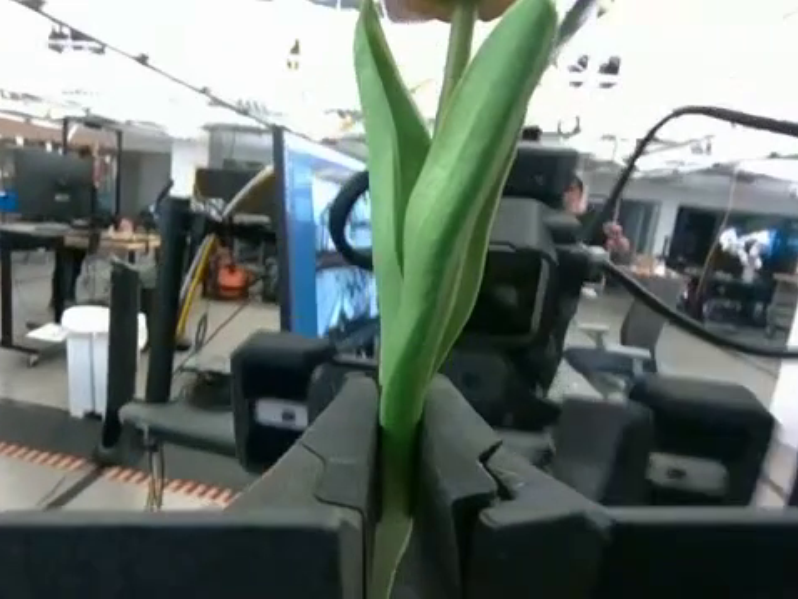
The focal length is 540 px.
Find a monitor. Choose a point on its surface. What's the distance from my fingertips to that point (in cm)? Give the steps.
Where the fingertips would meet: pixel (383, 398), depth: about 11.0 cm
Monitor: pixel (52, 176), depth: about 403.4 cm
Forward = object depth - fingertip depth = 403.4 - 11.0 = 392.4 cm
Right of the fingertips: about -212.0 cm
Down from the fingertips: about -97.7 cm
Distance = sqrt(forward^2 + right^2 + down^2) = sqrt(392.4^2 + (-212.0)^2 + (-97.7)^2) = 456.6 cm
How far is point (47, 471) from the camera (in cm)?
260.5
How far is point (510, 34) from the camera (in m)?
0.075
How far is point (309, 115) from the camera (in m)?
5.155
